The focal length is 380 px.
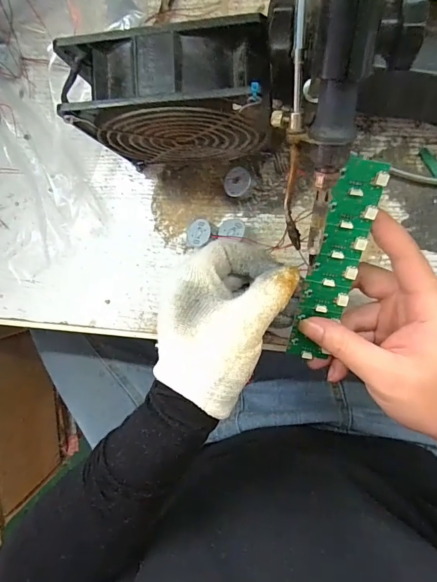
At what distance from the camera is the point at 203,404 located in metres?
0.225

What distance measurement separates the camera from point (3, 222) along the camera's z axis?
0.348 metres

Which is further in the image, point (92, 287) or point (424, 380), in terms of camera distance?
point (92, 287)

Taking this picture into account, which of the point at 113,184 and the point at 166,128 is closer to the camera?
the point at 166,128

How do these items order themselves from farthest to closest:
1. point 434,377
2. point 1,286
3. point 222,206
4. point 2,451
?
point 2,451, point 1,286, point 222,206, point 434,377

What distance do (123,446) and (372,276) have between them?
0.675 feet

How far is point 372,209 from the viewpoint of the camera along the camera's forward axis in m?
0.223

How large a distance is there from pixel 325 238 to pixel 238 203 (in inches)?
4.09

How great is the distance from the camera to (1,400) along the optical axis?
567 mm

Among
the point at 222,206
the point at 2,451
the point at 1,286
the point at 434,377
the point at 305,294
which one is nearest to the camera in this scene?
the point at 434,377

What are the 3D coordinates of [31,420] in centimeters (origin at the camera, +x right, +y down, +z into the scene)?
(-30.3, 21.1, 61.2)

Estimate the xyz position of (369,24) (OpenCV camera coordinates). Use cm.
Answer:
(6.3, -11.1, 15.7)

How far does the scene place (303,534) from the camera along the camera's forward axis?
29.9 cm

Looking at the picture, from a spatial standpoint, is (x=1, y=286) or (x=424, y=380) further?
(x=1, y=286)

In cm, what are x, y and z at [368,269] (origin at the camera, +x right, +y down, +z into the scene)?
(10.4, -1.5, 26.1)

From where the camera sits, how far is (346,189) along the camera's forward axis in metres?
0.224

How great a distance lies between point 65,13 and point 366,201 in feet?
0.939

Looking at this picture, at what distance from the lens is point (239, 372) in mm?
223

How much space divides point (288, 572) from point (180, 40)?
347mm

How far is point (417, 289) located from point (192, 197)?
7.56 inches

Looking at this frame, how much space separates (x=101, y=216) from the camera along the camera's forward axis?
0.339 meters

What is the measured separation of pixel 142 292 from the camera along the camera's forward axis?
0.338 meters

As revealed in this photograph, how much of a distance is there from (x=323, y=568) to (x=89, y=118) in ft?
1.118
